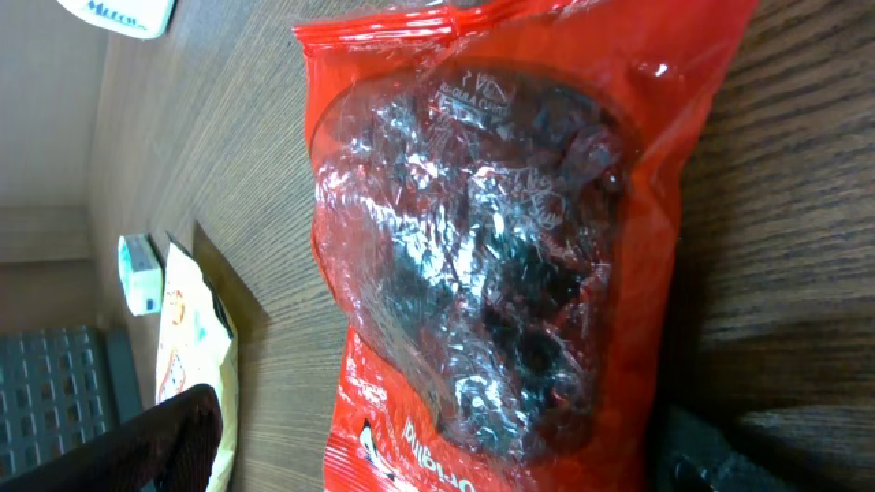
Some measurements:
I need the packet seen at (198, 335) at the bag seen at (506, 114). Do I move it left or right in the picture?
Right.
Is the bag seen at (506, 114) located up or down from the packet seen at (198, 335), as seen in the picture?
Up.
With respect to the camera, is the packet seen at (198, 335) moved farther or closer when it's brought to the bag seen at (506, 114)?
Closer.
